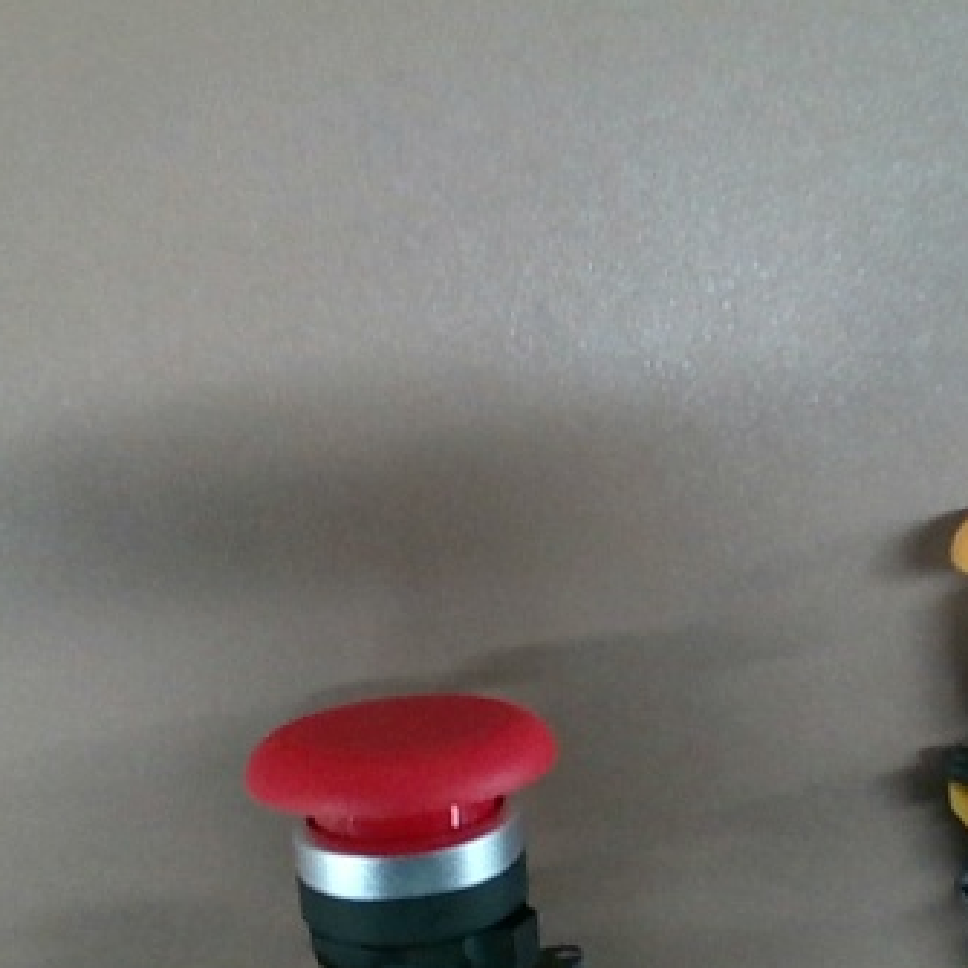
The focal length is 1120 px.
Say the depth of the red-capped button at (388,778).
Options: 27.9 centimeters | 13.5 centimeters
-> 13.5 centimeters
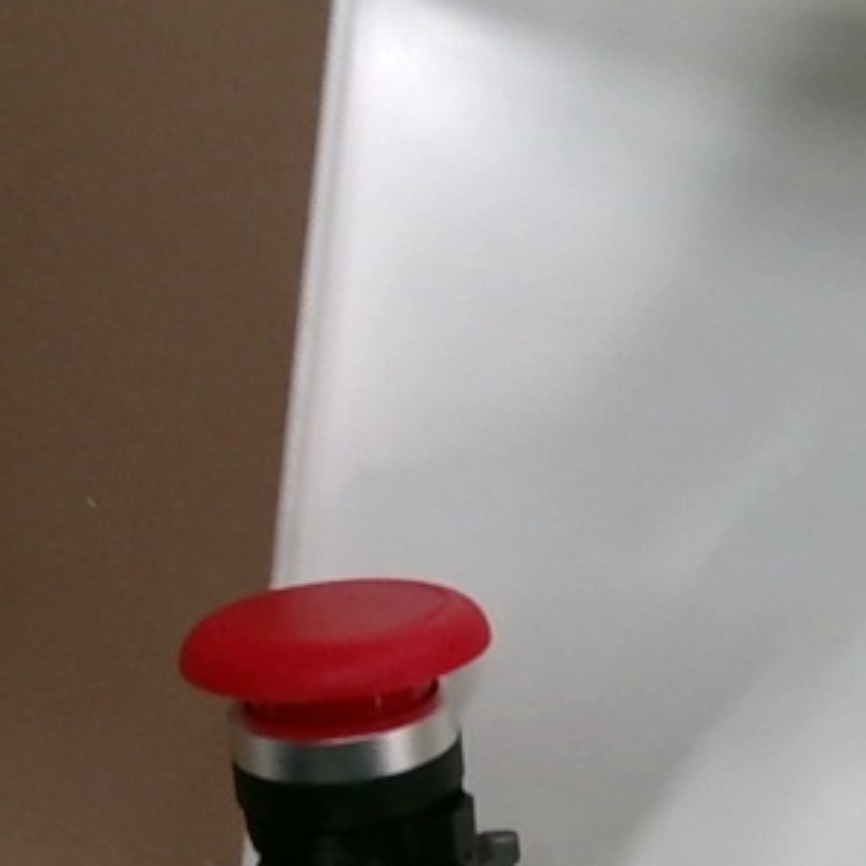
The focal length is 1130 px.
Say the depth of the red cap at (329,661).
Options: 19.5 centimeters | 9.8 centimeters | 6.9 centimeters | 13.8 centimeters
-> 13.8 centimeters
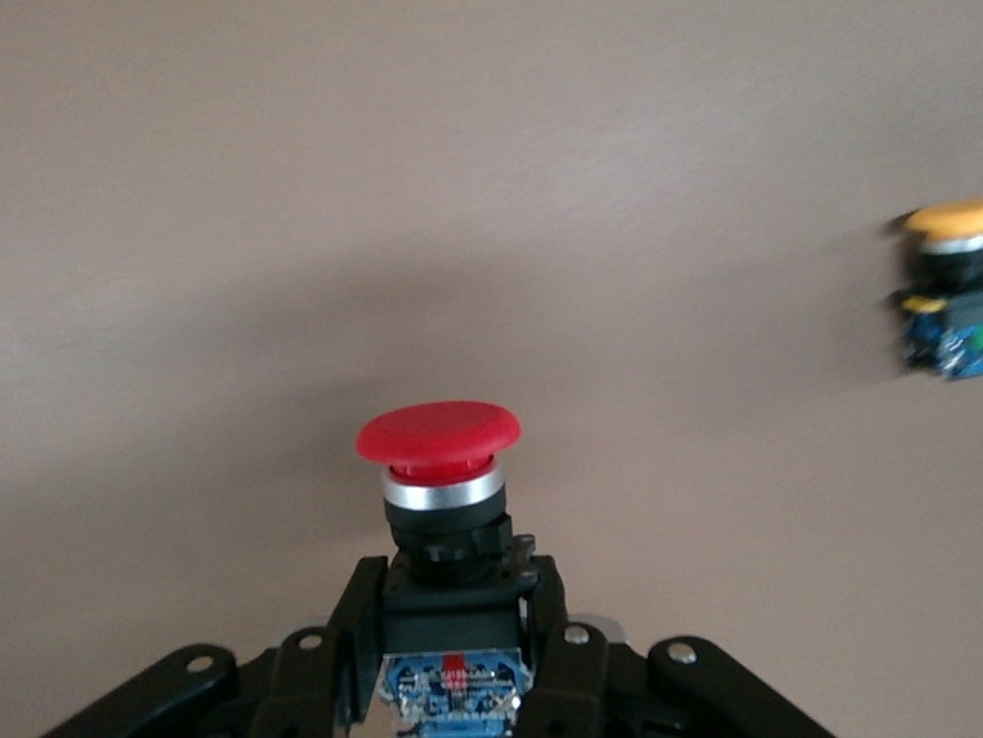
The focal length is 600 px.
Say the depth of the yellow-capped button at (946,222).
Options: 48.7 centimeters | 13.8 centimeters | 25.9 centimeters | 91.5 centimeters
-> 25.9 centimeters
